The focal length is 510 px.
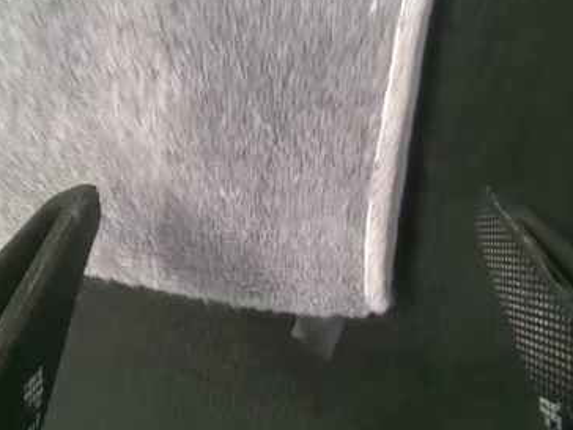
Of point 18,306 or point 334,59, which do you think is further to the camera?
point 334,59

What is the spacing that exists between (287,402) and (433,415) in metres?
0.04

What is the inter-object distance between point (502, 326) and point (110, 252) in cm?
11.5

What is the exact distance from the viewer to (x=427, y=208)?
138mm

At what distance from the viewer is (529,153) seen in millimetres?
130

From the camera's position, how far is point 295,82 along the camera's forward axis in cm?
13.3

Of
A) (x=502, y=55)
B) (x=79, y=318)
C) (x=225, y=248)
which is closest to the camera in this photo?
(x=502, y=55)

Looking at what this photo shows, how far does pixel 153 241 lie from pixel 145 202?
0.01m

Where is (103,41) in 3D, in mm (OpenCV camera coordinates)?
(-51, -48, 138)

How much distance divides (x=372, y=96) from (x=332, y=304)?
0.193 feet

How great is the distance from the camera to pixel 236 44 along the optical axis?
133 mm

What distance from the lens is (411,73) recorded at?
0.13 metres

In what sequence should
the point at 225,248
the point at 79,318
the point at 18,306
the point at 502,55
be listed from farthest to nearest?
the point at 79,318 → the point at 225,248 → the point at 502,55 → the point at 18,306

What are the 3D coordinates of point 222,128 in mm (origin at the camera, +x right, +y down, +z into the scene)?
(-17, -23, 138)

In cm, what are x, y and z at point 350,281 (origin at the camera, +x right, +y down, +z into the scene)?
(1.7, 1.8, 14.4)

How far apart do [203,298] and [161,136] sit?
5.1cm

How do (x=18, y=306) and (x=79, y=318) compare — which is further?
(x=79, y=318)

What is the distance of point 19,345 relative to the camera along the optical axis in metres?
0.08

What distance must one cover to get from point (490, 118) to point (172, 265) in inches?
3.77

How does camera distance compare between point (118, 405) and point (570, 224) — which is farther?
point (118, 405)

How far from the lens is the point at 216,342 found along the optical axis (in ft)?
0.53

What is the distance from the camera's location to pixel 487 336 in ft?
0.47

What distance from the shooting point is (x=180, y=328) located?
6.42 inches
